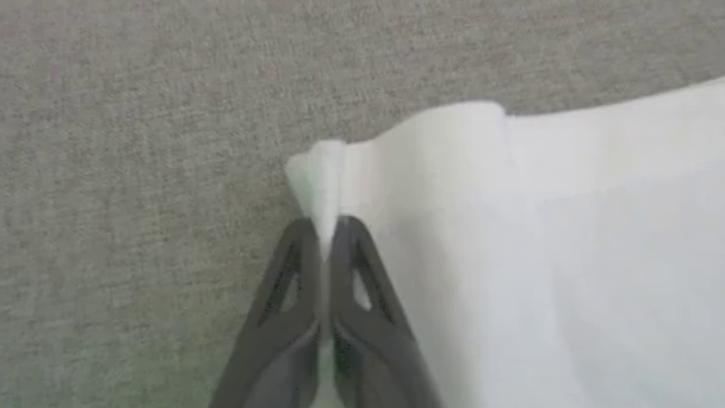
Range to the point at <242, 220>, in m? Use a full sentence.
In this image, the depth of the point at <242, 220> is roughly 0.115 m.

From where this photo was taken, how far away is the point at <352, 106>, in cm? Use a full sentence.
Relative to the camera, the point at <352, 106> sits at a depth of 12.6 cm.

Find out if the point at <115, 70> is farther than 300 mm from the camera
nope

